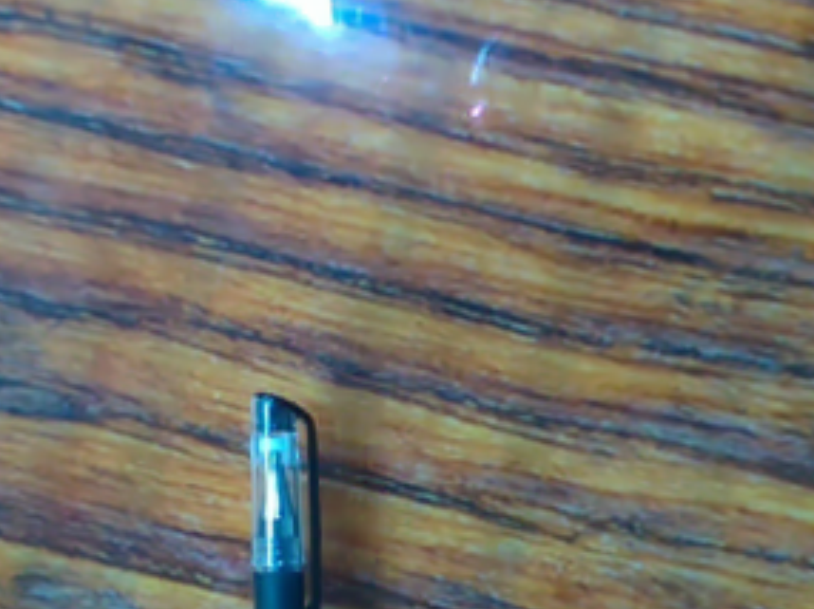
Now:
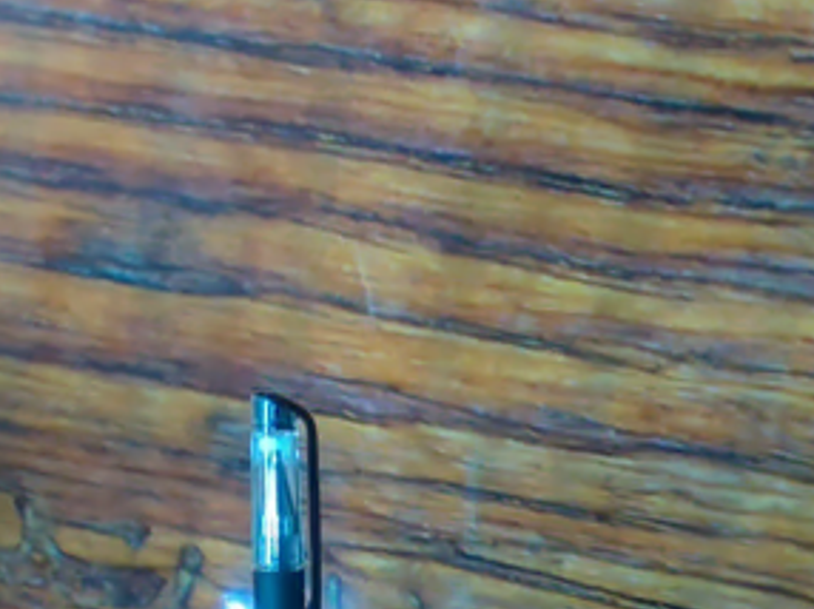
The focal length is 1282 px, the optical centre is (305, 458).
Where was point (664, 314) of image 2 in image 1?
[582, 471]
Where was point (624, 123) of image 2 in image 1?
[538, 252]
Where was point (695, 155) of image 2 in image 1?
[614, 292]
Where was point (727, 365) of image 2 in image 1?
[652, 536]
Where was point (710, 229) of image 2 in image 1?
[630, 375]
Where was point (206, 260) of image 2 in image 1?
[45, 374]
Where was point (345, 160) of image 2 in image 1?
[226, 269]
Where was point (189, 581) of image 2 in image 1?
out of view
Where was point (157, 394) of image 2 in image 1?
out of view
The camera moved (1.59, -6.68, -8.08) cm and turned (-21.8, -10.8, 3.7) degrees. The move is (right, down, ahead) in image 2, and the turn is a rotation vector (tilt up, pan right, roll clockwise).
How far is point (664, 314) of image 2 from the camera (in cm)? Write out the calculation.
Same point in image 1: (582, 471)
Lens distortion: small
Without the rotation = (582, 471) rotated by (21.8, 10.8, -3.7) degrees = (868, -88)
Parallax in y = -88 - 314 = -402 px
Pixels from centre = -88 - 458 = -546 px
Depth = (focal length * move down - pixels from centre * move ahead) / parallax = (1282 * (-6.68) - (-546) * (-8.08)) / (-402) = (-8563.76 - 4411.68) / (-402) = -12975.44 / (-402) = 32.3 cm
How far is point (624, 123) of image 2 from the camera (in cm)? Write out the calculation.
Same point in image 1: (538, 252)
Lens distortion: small
Without the rotation = (538, 252) rotated by (21.8, 10.8, -3.7) degrees = (827, -371)
Parallax in y = -371 - 123 = -494 px
Pixels from centre = -371 - 458 = -829 px
Depth = (focal length * move down - pixels from centre * move ahead) / parallax = (1282 * (-6.68) - (-829) * (-8.08)) / (-494) = (-8563.76 - 6698.32) / (-494) = -15262.08 / (-494) = 30.9 cm
